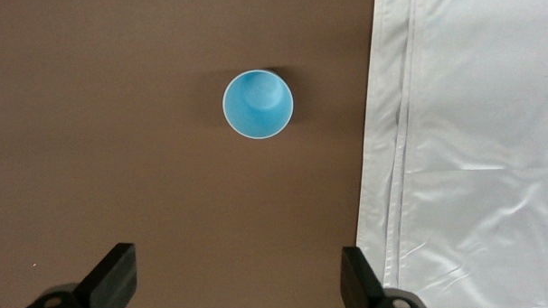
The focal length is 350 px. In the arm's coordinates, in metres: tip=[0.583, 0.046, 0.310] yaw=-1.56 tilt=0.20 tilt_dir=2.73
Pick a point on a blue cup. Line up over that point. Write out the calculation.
Blue cup: pixel (257, 104)
Where the gripper would land: (271, 120)
Offset right in the picture ≈ -0.021 m
Offset up in the picture ≈ 0.012 m
Picture right, in the arm's axes = (cos(yaw), sin(yaw)) = (cos(-1.56), sin(-1.56)) = (0.011, -1.000)
Picture up, in the arm's axes = (-sin(yaw), cos(yaw)) = (1.000, 0.011)
Move = offset right · picture right + offset up · picture up = -0.021 · (0.011, -1.000) + 0.012 · (1.000, 0.011) = (0.012, 0.021) m
Goal = tip + move = (0.583, 0.046) + (0.012, 0.021) = (0.595, 0.067) m
Distance to move = √(0.012² + 0.021²) = 0.024 m
Lined up before moving (within 0.02 m)? 0.024 ≥ 0.02, so no
